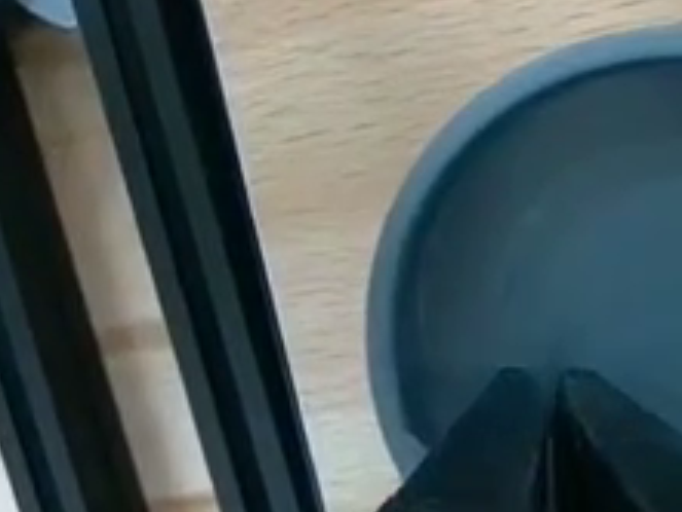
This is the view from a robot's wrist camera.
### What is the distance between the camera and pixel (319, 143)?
171 millimetres.

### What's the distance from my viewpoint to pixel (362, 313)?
173 millimetres.

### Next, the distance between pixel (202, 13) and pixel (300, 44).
19 millimetres.

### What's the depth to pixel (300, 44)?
169 millimetres.

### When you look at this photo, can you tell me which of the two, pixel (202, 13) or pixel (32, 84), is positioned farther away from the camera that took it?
Pixel (32, 84).

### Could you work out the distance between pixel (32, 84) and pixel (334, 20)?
108 millimetres.

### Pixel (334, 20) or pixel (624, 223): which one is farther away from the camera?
Pixel (334, 20).

